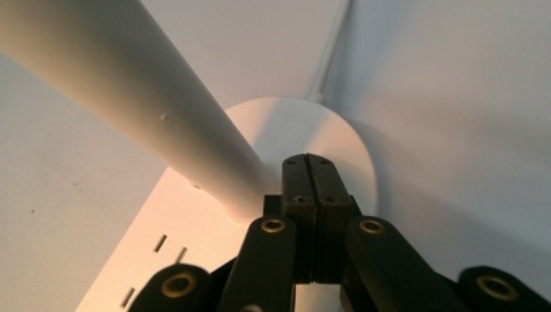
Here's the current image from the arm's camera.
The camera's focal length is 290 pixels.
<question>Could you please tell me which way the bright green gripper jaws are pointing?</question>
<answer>The jaws are black, and point upward in the image.</answer>
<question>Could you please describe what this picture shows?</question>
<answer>A black gripper with closed jaws is in front of a white pole on a rounded white base, with a pale cable behind it and a white panel with dark slots beside it, all on a pale surface.</answer>
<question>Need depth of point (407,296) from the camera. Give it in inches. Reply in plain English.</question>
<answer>Approximately 1.9 inches.</answer>
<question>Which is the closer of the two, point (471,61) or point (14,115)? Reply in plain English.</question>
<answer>The closer one is point (471,61).</answer>
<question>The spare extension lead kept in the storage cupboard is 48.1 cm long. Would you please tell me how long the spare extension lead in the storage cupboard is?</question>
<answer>The spare extension lead is 48.1 cm long.</answer>
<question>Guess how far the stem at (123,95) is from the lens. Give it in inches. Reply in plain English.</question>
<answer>That's 2.1 inches.</answer>
